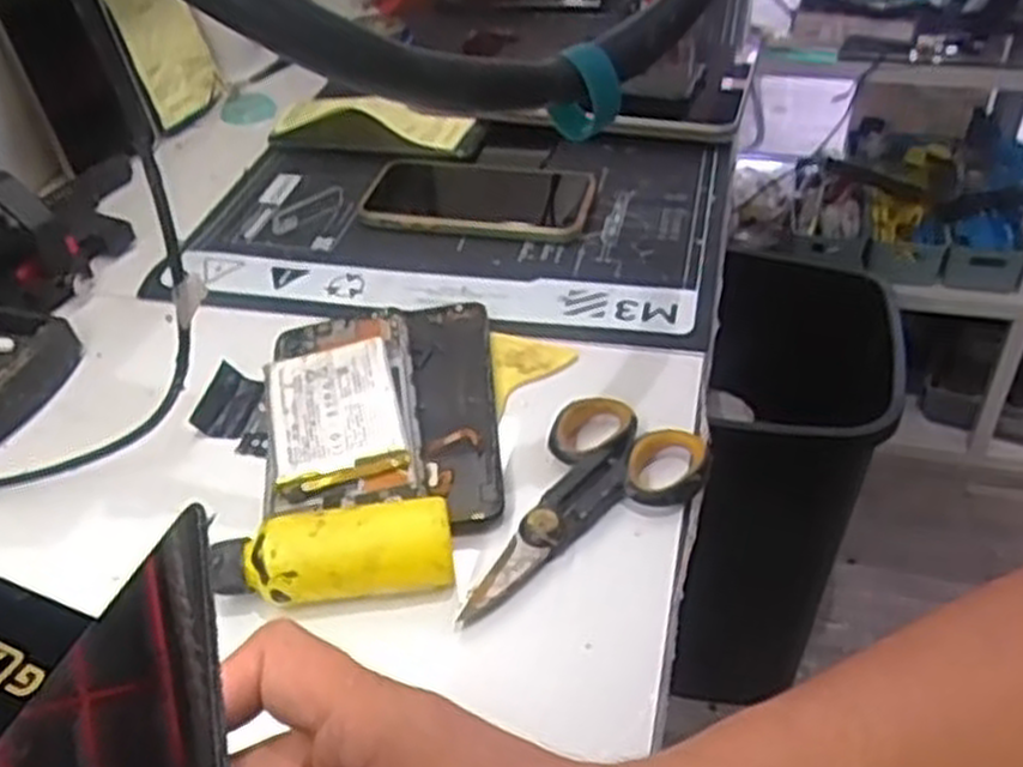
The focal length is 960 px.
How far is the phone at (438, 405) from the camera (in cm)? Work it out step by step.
Edge pixels: (273, 357), (490, 357)
Actual span across the line of sight ≈ 10.9 cm
Span in pixels = 490 - 273 = 217 px
Distance from the camera = focal length · actual span / span in pixels = 960 · 10.9 / 217 = 48.2 cm
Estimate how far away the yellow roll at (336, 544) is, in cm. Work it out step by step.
Edge pixels: (243, 565), (451, 541)
Actual span across the line of sight ≈ 8.5 cm
Span in pixels = √((451 - 243)² + (565 - 541)²) = 209 px
Distance from the camera = focal length · actual span / span in pixels = 960 · 8.5 / 209 = 39.0 cm
